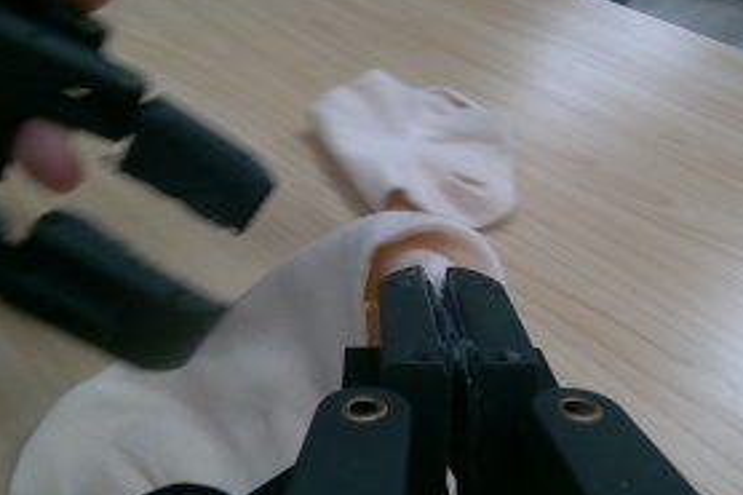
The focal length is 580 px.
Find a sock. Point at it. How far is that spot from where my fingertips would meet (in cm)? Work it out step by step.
Where the fingertips would meet: pixel (435, 319), depth ≈ 11.2 cm
Sock: pixel (420, 145), depth ≈ 26.8 cm
Ahead = object depth − fingertip depth = 26.8 − 11.2 = 15.6 cm
Right of the fingertips ≈ 0.6 cm
Down from the fingertips ≈ -7.1 cm
Total distance = √(ahead² + right² + down²) = √(15.6² + 0.6² + (-7.1)²) = 17.2 cm
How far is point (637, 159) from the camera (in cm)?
30.9
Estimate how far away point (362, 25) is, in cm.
39.6
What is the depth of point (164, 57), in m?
0.333
